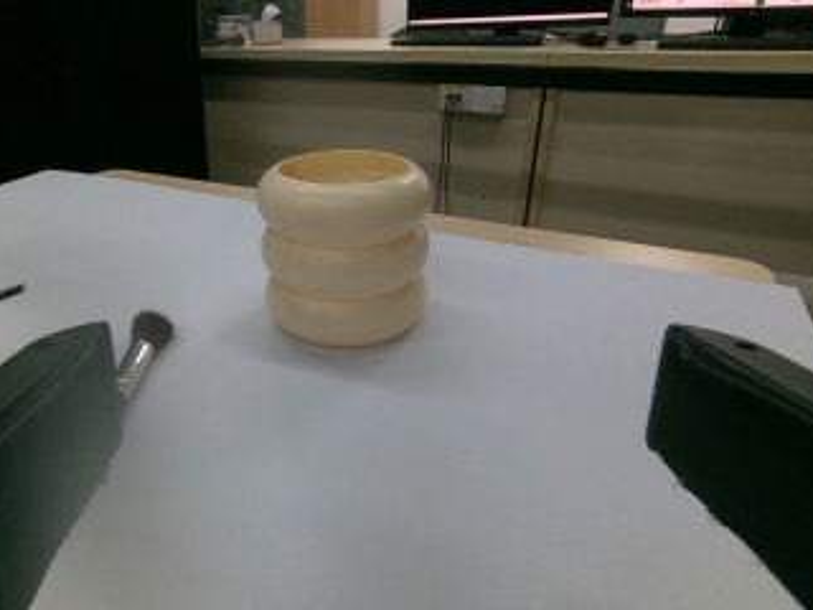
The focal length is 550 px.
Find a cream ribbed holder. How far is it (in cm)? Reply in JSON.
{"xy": [346, 199], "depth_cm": 28.6}
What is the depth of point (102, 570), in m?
0.20
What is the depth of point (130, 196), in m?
0.61
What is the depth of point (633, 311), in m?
0.36
